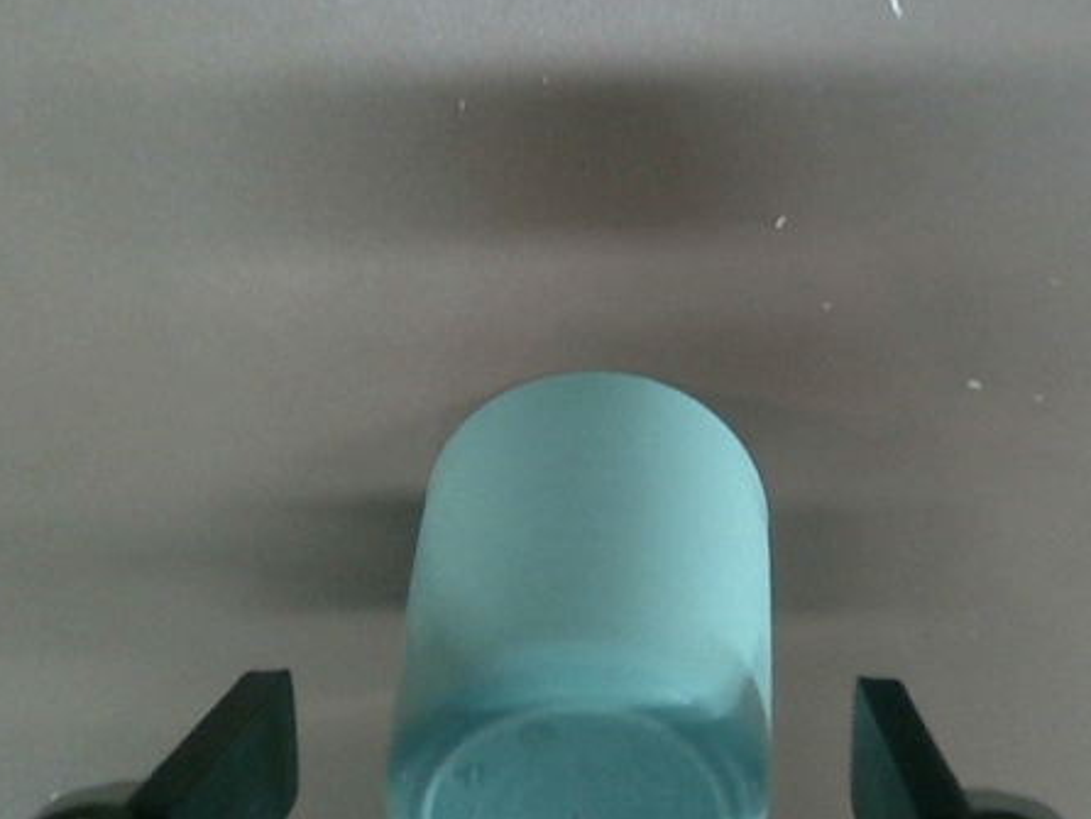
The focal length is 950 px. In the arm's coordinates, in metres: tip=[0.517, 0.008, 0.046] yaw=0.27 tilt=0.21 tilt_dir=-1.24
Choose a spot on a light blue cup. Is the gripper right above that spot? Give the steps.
Light blue cup: pixel (583, 732)
Spot straight below the gripper: (584, 700)
Error right in the picture ≈ 0.002 m
Error up in the picture ≈ 0.021 m (as if seen from straight overhead; perspective puts the point's pixel below the landing spot)
Picture right, in the arm's axes = (cos(yaw), sin(yaw)) = (cos(0.27), sin(0.27)) = (0.964, 0.267)
Picture up, in the arm's axes = (-sin(yaw), cos(yaw)) = (-0.267, 0.964)
Move = error right · picture right + error up · picture up = 0.002 · (0.964, 0.267) + 0.021 · (-0.267, 0.964) = (-0.004, 0.021) m
Goal = tip + move = (0.517, 0.008) + (-0.004, 0.021) = (0.513, 0.029) m
Length of the move = √((-0.004)² + 0.021²) = 0.021 m
Lined up (within 0.02 m)? 0.021 ≥ 0.02, so no
